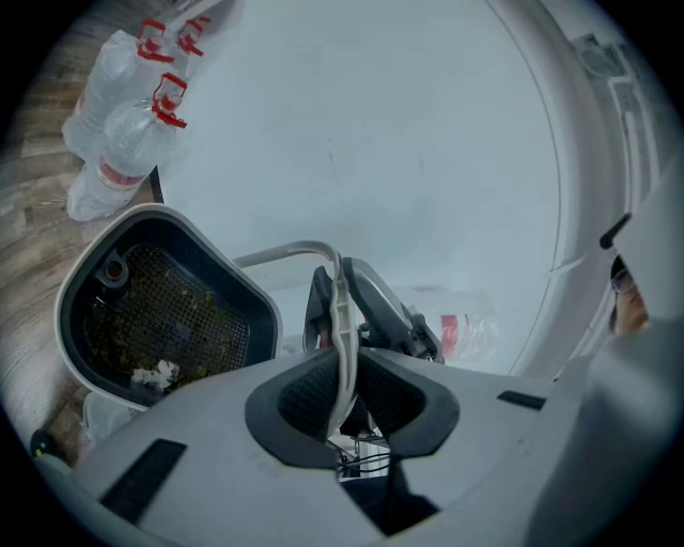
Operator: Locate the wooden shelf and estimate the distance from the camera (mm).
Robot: no wooden shelf in view
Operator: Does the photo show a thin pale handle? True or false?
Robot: true
